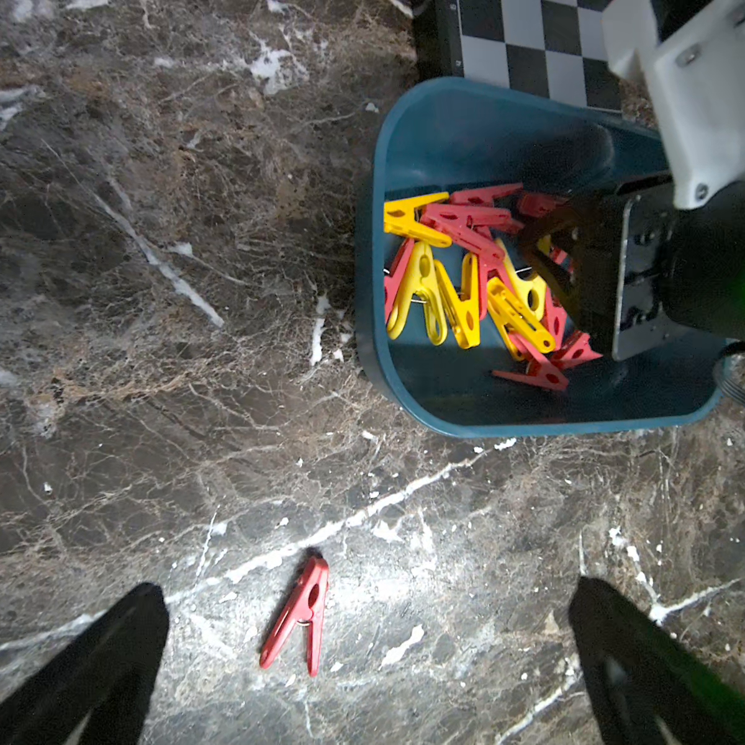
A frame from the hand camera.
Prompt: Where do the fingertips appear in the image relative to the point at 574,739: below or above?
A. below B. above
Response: B

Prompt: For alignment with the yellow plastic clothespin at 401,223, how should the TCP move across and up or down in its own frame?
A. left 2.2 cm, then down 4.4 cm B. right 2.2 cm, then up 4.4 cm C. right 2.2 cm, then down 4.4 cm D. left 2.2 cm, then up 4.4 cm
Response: B

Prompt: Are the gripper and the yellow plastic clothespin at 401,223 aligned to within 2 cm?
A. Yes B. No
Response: B

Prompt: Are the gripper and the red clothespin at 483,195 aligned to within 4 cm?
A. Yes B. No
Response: B

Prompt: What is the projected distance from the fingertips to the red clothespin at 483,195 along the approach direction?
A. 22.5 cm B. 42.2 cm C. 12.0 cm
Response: A

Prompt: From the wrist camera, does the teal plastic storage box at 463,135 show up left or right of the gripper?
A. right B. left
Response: A

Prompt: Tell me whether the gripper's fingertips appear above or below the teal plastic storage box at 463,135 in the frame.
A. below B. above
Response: A

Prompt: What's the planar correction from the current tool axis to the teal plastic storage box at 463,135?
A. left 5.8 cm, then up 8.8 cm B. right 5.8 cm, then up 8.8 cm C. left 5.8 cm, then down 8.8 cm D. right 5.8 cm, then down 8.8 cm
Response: B

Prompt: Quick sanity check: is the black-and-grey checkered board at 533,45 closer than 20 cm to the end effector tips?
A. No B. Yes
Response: A

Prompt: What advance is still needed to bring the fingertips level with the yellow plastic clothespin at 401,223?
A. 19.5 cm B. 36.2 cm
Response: A

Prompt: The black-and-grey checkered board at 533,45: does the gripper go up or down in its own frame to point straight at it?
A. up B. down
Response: A

